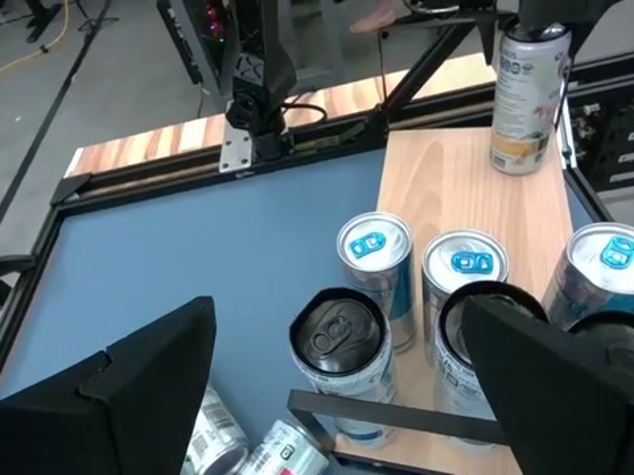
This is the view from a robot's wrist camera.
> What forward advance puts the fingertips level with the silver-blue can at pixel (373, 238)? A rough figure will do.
19 cm
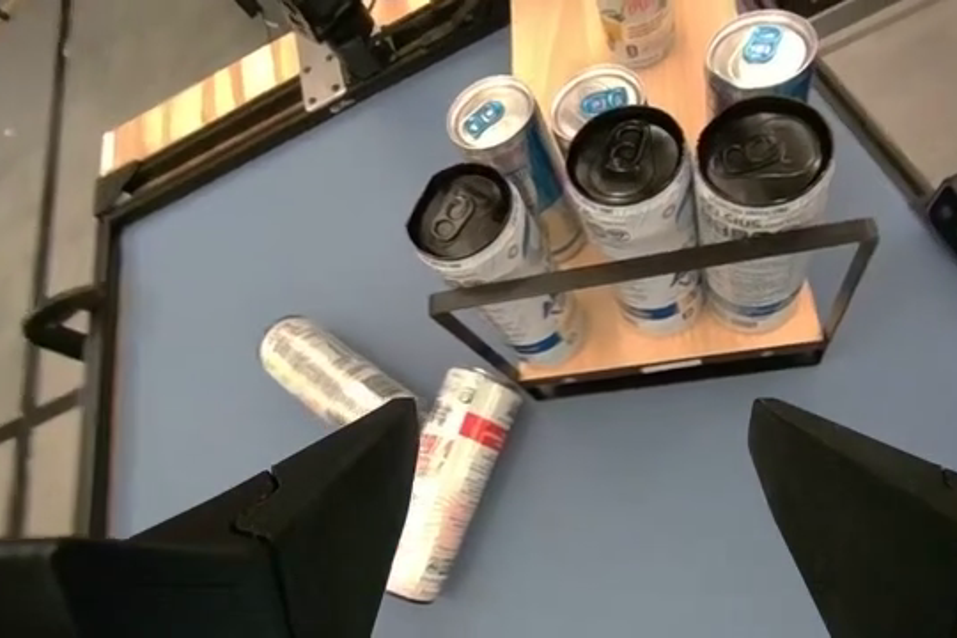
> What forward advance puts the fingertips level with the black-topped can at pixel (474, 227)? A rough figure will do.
17 cm
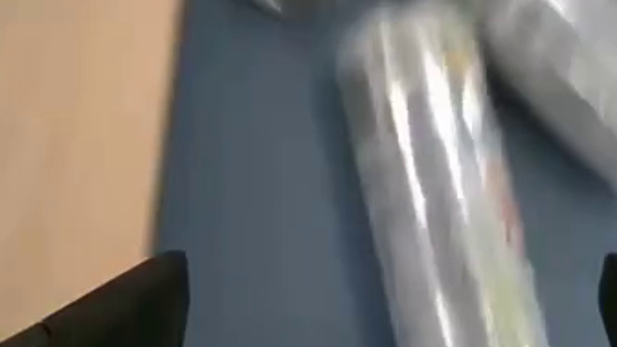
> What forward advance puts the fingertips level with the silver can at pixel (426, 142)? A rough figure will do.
10 cm
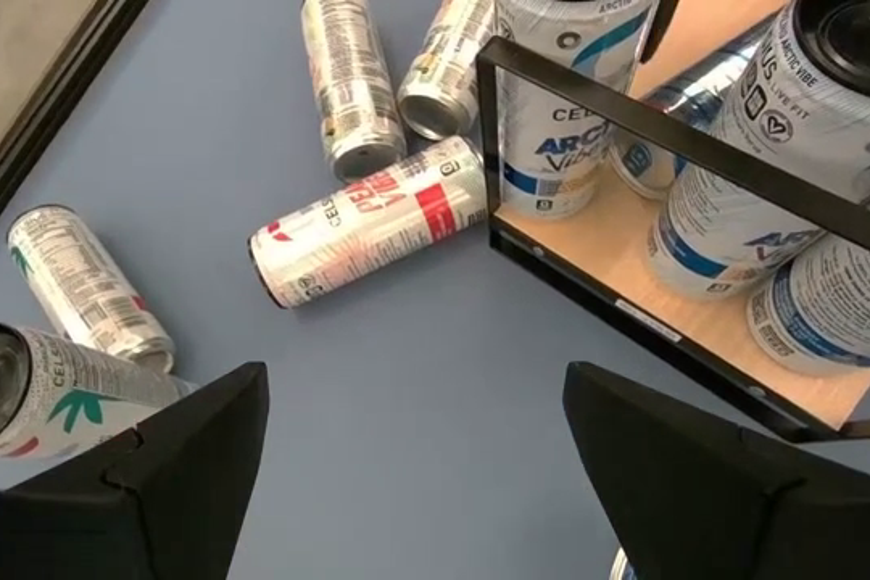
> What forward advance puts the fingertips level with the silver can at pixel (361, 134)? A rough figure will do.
26 cm
